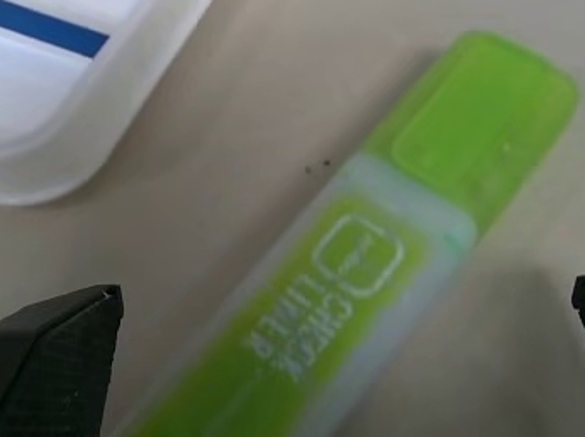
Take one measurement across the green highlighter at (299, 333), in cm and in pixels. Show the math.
True size ≈ 2.4 cm
Edge pixels: (243, 290), (368, 385)
Size in pixels = sqrt((368 - 243)^2 + (385 - 290)^2) = 157 px
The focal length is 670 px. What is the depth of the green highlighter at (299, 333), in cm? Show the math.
Distance = focal length * true size / size in pixels = 670 * 2.4 / 157 = 10.2 cm
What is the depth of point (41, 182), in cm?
12.1
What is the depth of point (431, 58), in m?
0.134
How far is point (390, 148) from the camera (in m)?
0.110
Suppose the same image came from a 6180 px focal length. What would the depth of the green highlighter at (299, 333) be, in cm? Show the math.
Distance = focal length * true size / size in pixels = 6180 * 2.4 / 157 = 94.5 cm
